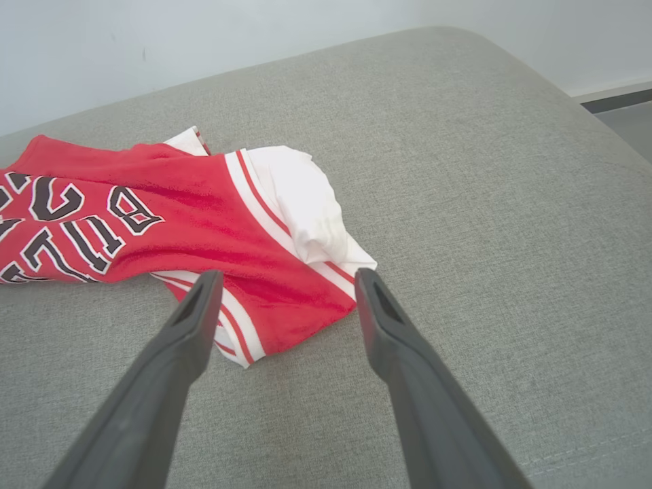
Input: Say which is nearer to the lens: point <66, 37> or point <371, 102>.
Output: point <371, 102>
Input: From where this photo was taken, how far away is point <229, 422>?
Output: 0.178 m
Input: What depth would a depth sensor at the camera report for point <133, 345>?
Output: 0.201 m
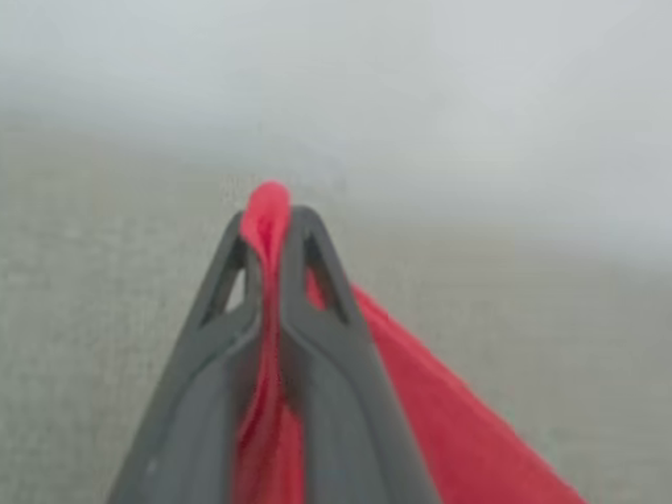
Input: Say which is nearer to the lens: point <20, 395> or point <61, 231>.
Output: point <20, 395>
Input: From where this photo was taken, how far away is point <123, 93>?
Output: 0.409 m
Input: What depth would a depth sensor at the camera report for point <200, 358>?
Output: 0.078 m
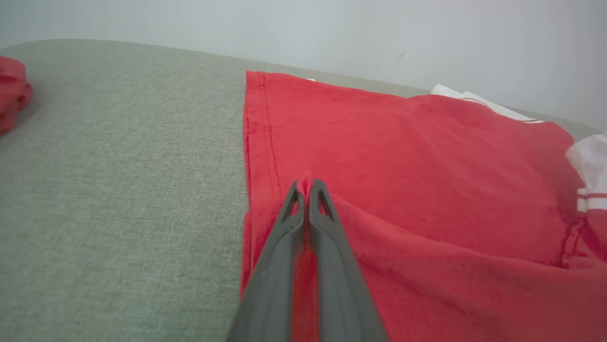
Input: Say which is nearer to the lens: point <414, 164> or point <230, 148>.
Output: point <230, 148>
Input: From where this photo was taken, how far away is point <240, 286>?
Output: 0.117 m
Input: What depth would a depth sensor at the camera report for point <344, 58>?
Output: 0.464 m
